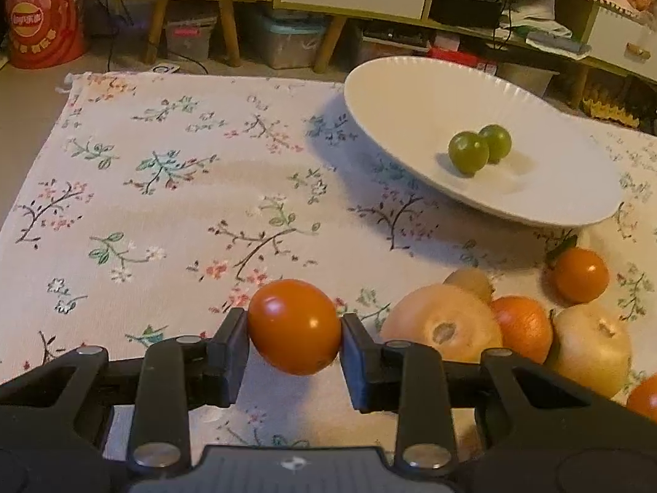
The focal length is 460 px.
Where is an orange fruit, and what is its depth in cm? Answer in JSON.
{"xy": [295, 326], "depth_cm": 14.0}
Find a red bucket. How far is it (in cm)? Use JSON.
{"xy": [40, 8], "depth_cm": 97.3}
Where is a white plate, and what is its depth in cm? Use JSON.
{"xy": [404, 102], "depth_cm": 34.0}
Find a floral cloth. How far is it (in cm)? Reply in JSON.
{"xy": [160, 189], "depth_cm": 25.7}
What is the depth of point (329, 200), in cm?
26.8
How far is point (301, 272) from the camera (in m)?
0.23
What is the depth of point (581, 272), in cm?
22.6
